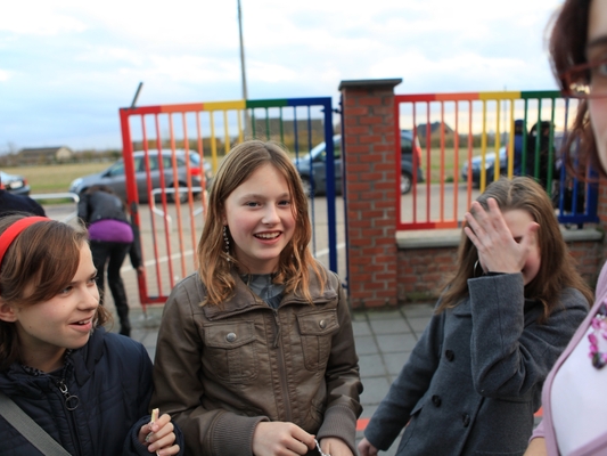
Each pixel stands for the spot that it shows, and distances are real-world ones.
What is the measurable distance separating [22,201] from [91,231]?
4.12 ft

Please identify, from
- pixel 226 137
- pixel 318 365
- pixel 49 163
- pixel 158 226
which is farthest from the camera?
pixel 49 163

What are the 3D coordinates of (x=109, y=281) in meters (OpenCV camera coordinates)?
(-1.76, 0.48, 4.26)

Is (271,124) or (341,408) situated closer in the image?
(341,408)

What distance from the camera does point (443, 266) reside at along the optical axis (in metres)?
4.81

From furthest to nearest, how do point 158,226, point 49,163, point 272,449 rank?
1. point 49,163
2. point 158,226
3. point 272,449

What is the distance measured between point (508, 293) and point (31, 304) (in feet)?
4.45

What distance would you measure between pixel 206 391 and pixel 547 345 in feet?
3.55

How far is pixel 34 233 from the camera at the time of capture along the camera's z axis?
1.38 metres

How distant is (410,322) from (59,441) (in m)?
3.56

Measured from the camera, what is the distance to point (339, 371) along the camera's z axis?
1.67 m

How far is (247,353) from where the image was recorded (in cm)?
146

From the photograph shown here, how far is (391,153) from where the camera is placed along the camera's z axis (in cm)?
442

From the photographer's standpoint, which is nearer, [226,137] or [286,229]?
[286,229]

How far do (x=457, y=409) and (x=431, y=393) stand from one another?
0.10 meters

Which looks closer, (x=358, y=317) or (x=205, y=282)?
(x=205, y=282)

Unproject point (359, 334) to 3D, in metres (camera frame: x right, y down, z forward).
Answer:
(0.50, 0.95, 4.20)

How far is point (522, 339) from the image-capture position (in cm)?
145

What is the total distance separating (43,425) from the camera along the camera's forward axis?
1.31m

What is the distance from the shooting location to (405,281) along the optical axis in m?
4.83

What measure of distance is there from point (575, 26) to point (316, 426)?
1.32 m

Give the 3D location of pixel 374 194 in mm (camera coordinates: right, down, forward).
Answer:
(680, -324, 4505)

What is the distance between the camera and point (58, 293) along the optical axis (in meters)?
1.36
